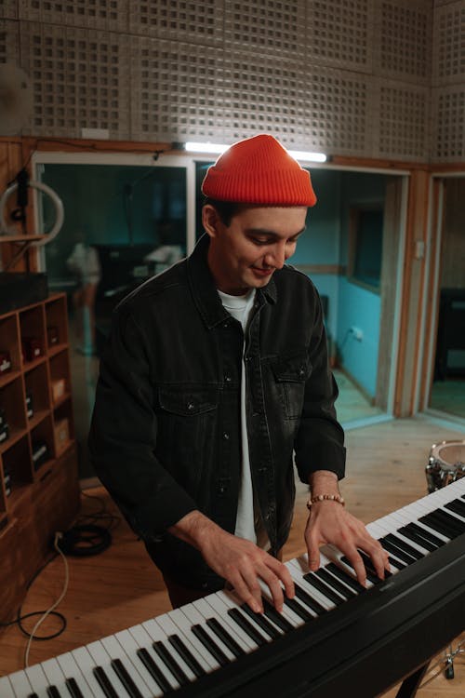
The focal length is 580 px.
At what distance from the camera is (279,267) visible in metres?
1.16

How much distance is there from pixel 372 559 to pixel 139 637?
0.48m

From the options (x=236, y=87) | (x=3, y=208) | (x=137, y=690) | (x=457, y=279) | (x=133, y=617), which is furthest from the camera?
(x=457, y=279)

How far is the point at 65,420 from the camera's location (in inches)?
135

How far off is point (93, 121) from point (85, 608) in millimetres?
2651

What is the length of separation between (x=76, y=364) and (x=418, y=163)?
127 inches

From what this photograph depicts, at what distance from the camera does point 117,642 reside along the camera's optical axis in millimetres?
1021

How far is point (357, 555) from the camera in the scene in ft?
3.80

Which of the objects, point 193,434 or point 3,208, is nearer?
point 193,434

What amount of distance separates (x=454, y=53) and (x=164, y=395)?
4560mm

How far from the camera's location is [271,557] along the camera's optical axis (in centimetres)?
106

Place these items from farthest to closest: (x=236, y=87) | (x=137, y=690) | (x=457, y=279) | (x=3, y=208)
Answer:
(x=457, y=279)
(x=236, y=87)
(x=3, y=208)
(x=137, y=690)

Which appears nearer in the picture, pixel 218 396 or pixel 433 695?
pixel 218 396

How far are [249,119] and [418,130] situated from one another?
1682 mm

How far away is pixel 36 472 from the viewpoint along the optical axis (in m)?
3.07

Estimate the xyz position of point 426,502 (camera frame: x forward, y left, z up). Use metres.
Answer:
(1.51, -0.50, -0.40)

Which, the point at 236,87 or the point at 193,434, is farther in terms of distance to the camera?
the point at 236,87

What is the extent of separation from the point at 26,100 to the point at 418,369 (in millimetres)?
3909

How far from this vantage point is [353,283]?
21.1ft

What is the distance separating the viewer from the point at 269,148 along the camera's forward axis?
3.62 ft

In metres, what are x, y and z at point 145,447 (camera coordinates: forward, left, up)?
(1.23, 0.18, -0.21)

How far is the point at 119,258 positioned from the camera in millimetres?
3965

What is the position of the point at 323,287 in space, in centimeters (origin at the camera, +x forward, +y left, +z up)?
(696, -108, 74)
